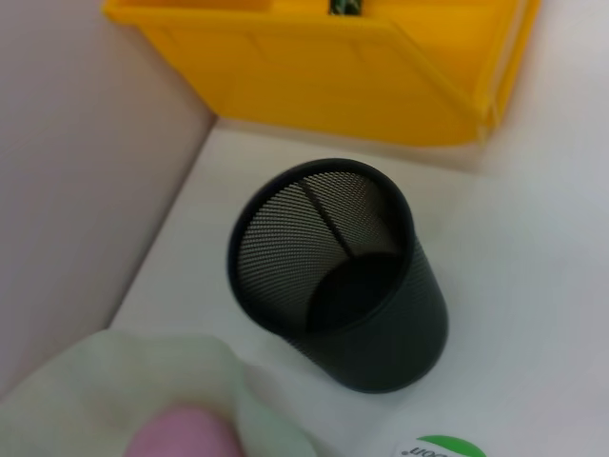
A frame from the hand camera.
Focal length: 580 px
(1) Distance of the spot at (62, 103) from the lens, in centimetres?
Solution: The spot at (62, 103) sits about 33 centimetres away.
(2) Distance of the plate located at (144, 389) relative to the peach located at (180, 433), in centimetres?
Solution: Just about 4 centimetres.
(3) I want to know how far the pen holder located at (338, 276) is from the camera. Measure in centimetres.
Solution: About 34 centimetres from the camera.
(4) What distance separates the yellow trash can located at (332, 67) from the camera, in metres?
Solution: About 0.31 metres from the camera.
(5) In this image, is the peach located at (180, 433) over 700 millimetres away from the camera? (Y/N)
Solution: N
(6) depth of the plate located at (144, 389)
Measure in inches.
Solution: The camera is 13 inches from the plate located at (144, 389).
